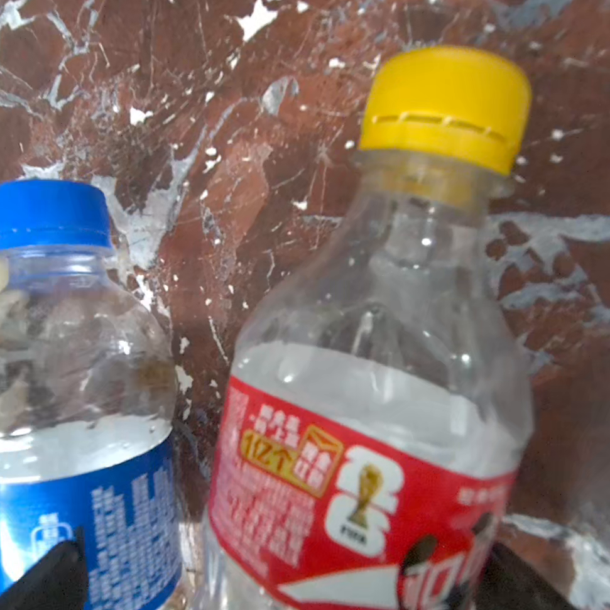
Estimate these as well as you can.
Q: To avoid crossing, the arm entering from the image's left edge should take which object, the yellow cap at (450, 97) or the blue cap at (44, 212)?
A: the blue cap
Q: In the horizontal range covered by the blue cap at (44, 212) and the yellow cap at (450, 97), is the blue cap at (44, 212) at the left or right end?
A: left
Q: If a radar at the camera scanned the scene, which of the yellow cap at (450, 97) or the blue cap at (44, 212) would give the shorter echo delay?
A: the yellow cap
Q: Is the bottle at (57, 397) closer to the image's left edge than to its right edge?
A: yes
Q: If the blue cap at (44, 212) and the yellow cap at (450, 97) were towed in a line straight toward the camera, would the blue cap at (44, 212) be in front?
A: no
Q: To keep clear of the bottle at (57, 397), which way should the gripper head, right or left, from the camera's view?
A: right
